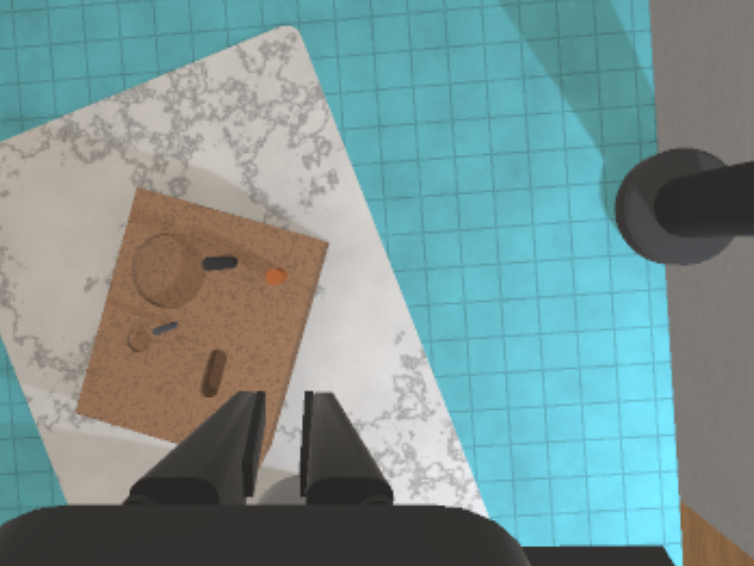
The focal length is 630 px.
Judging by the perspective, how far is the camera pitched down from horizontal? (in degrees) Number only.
87

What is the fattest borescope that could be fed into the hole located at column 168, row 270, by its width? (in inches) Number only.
2.2

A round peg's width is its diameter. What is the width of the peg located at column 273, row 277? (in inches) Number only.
0.4

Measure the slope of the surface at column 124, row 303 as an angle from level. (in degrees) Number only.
0

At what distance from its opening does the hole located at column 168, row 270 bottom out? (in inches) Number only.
0.4

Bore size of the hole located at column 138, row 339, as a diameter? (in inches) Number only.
0.7

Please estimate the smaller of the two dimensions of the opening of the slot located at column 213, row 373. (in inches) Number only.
0.5

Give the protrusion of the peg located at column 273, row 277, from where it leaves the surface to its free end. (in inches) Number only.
1.2

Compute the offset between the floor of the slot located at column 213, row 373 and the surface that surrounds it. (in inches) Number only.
1.0

